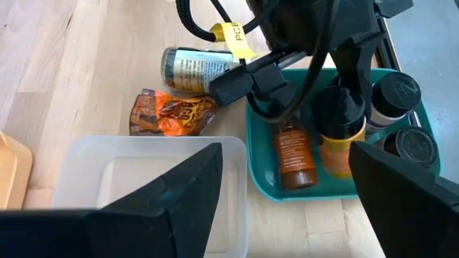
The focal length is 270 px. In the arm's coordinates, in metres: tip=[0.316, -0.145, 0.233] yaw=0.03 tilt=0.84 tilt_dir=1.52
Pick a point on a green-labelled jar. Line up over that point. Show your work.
Green-labelled jar: pixel (194, 69)
Spot straight below the gripper: (248, 216)
Gap right in the picture ≈ -0.074 m
Gap up in the picture ≈ 0.164 m
Picture right, in the arm's axes = (cos(yaw), sin(yaw)) = (cos(0.03), sin(0.03)) = (1.000, 0.030)
Picture up, in the arm's axes = (-sin(yaw), cos(yaw)) = (-0.030, 1.000)
Move = gap right * picture right + gap up * picture up = -0.074 * (1.000, 0.030) + 0.164 * (-0.030, 1.000) = (-0.079, 0.162) m
New position = tip + move = (0.316, -0.145) + (-0.079, 0.162) = (0.237, 0.017) m
Distance to move = sqrt((-0.079)^2 + 0.162^2) = 0.180 m
Lined up already (within 0.02 m)? 0.180 >= 0.02, so no
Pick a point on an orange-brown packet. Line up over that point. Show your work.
Orange-brown packet: pixel (169, 116)
Spot straight below the gripper: (248, 216)
Gap right in the picture ≈ -0.106 m
Gap up in the picture ≈ 0.116 m
Picture right, in the arm's axes = (cos(yaw), sin(yaw)) = (cos(0.03), sin(0.03)) = (1.000, 0.030)
Picture up, in the arm's axes = (-sin(yaw), cos(yaw)) = (-0.030, 1.000)
Move = gap right * picture right + gap up * picture up = -0.106 * (1.000, 0.030) + 0.116 * (-0.030, 1.000) = (-0.109, 0.113) m
New position = tip + move = (0.316, -0.145) + (-0.109, 0.113) = (0.207, -0.032) m
Distance to move = sqrt((-0.109)^2 + 0.113^2) = 0.157 m
Lined up already (within 0.02 m)? 0.157 >= 0.02, so no
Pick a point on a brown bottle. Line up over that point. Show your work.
Brown bottle: pixel (292, 157)
Spot straight below the gripper: (248, 216)
Gap right in the picture ≈ 0.047 m
Gap up in the picture ≈ 0.061 m
Picture right, in the arm's axes = (cos(yaw), sin(yaw)) = (cos(0.03), sin(0.03)) = (1.000, 0.030)
Picture up, in the arm's axes = (-sin(yaw), cos(yaw)) = (-0.030, 1.000)
Move = gap right * picture right + gap up * picture up = 0.047 * (1.000, 0.030) + 0.061 * (-0.030, 1.000) = (0.045, 0.062) m
New position = tip + move = (0.316, -0.145) + (0.045, 0.062) = (0.361, -0.083) m
Distance to move = sqrt(0.045^2 + 0.062^2) = 0.077 m
Lined up already (within 0.02 m)? 0.077 >= 0.02, so no
